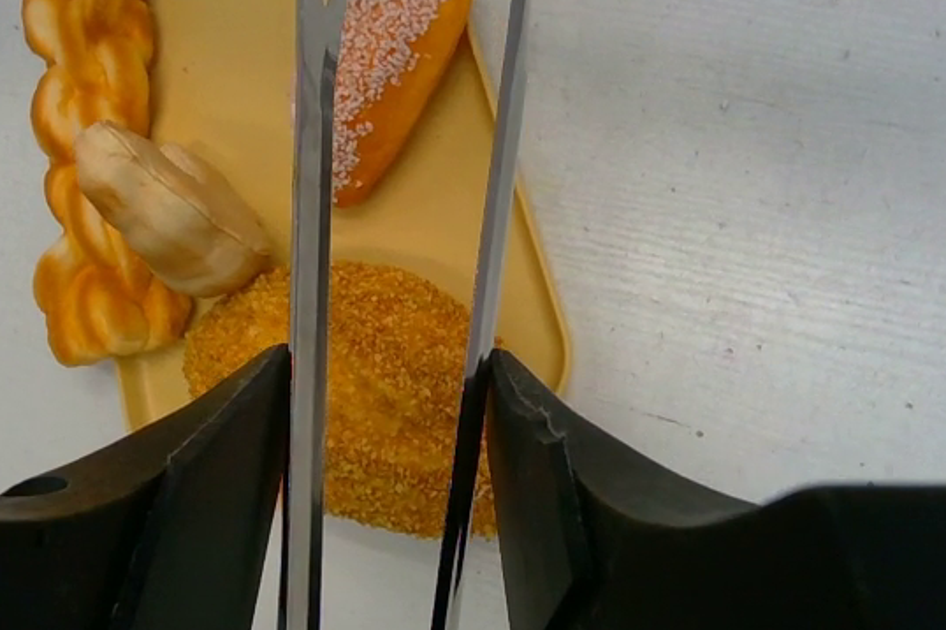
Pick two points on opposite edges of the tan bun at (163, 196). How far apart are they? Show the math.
Physical size ≈ 8.1 cm
Opposite edges: (99, 124), (241, 284)
Apparent size = √((241 - 99)² + (284 - 124)²) = 214 px
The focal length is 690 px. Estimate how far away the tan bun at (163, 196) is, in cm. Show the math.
Depth = focal length × physical size / apparent size = 690 × 8.1 / 214 = 26.1 cm
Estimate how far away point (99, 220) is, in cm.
33.2
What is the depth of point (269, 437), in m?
0.13
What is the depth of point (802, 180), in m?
0.27
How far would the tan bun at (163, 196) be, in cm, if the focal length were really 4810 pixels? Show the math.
Depth = focal length × physical size / apparent size = 4810 × 8.1 / 214 = 182.1 cm
